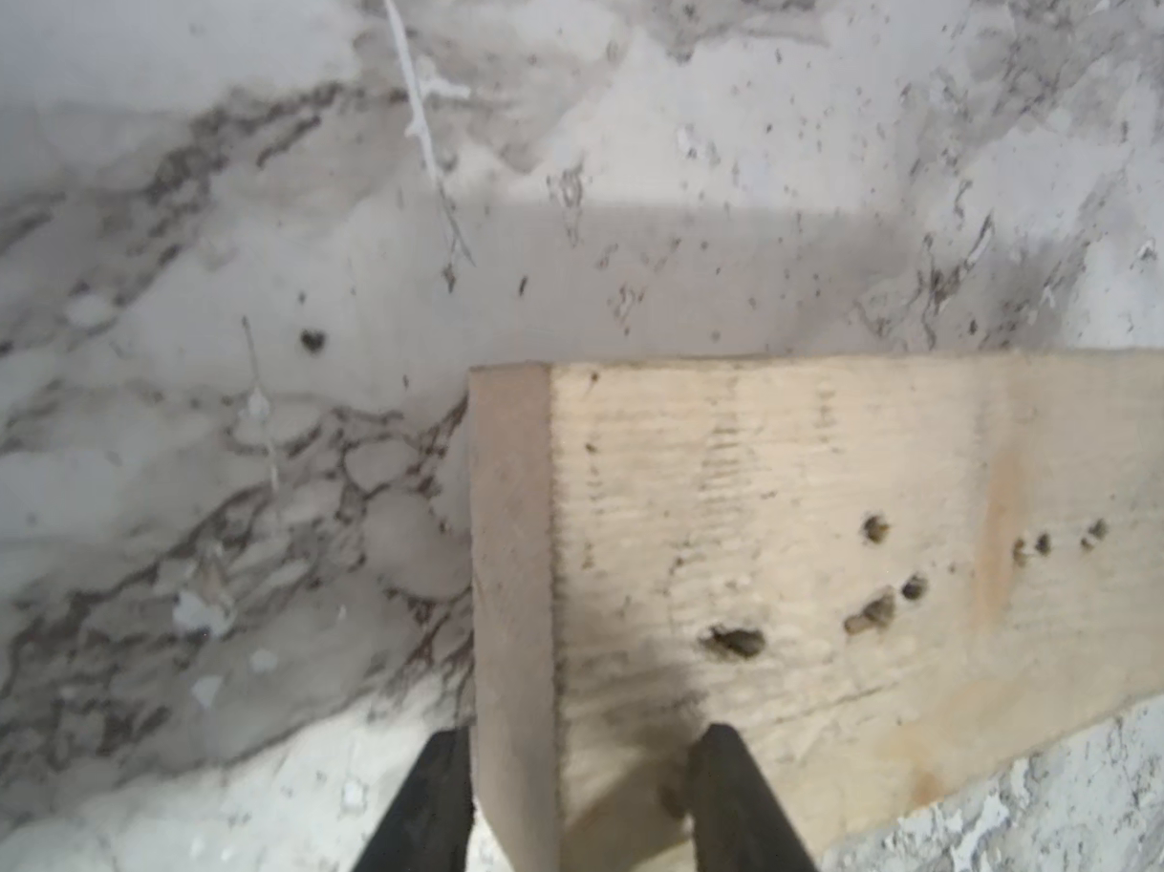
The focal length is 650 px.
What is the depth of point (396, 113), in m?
0.111
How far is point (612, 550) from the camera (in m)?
0.079
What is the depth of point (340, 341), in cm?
10.9
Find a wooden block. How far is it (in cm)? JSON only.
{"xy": [894, 563], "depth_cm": 10.5}
